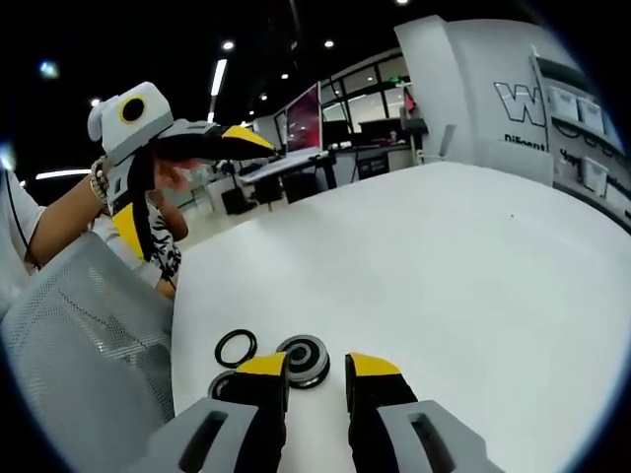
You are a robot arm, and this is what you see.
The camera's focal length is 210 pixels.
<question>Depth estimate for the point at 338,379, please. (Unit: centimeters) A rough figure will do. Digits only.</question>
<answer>14</answer>
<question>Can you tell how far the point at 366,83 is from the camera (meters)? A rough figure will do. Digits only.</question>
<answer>2.62</answer>
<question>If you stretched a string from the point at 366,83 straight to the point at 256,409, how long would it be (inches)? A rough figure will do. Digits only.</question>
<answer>156</answer>
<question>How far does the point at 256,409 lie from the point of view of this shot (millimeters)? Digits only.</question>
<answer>53</answer>
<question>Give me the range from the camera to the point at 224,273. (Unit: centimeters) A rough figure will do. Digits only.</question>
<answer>31</answer>
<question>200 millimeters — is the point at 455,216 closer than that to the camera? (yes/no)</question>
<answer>no</answer>
